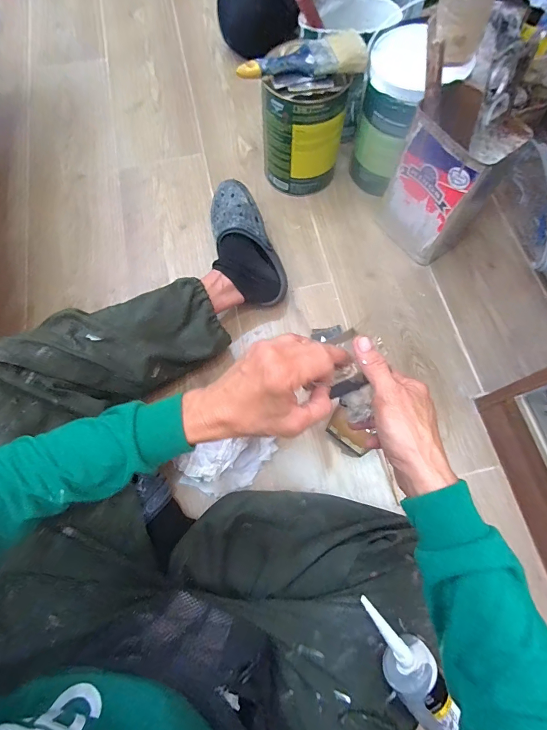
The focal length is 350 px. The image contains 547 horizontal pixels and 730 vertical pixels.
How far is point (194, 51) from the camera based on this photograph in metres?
0.925

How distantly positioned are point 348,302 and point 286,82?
0.397m

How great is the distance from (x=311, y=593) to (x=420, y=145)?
0.676 meters

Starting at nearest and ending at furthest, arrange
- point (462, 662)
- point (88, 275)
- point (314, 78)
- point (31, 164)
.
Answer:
point (462, 662), point (314, 78), point (88, 275), point (31, 164)

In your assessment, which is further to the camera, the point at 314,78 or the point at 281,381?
the point at 314,78

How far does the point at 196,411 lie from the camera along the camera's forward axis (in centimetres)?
30.1

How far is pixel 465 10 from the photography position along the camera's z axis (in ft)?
1.722

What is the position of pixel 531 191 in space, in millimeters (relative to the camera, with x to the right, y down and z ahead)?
(525, -352, 711)

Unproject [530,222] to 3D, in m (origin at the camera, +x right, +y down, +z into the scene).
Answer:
(0.523, -0.289, 0.710)

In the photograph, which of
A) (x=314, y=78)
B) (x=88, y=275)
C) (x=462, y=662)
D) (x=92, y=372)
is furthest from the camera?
(x=88, y=275)

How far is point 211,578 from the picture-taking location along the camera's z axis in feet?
1.531

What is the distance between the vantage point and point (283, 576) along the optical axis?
18.20 inches

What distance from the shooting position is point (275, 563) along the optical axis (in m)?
0.472

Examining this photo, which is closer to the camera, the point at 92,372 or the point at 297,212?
the point at 92,372

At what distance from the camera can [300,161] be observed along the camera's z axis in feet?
2.284

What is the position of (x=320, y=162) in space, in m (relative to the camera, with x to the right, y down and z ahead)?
(0.095, -0.411, 0.708)

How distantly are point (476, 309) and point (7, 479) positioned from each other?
73.5cm

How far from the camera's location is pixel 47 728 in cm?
24.7

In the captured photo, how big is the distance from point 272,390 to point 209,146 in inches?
30.45

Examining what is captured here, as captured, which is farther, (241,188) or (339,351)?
(241,188)

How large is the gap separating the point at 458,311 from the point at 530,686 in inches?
22.77

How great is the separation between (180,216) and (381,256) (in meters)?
0.436

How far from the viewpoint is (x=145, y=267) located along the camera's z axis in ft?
2.353
